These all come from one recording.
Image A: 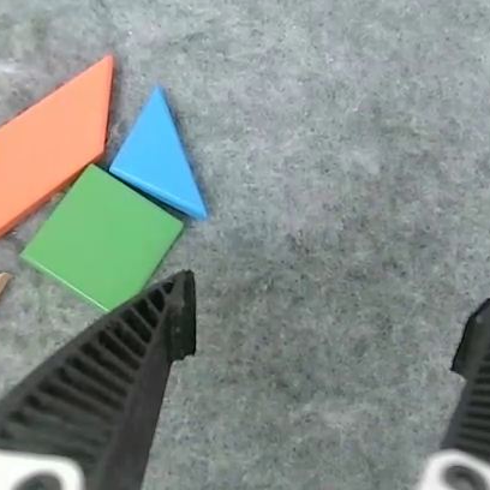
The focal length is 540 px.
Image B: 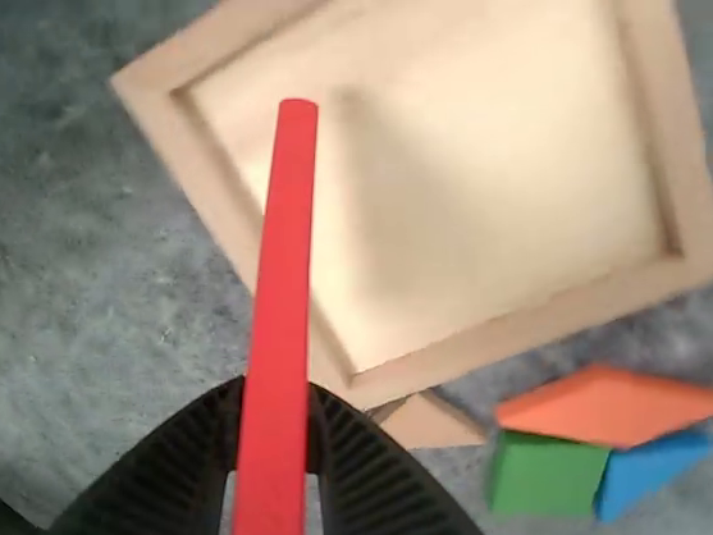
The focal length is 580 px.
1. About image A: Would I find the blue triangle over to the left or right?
left
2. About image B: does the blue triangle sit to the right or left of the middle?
right
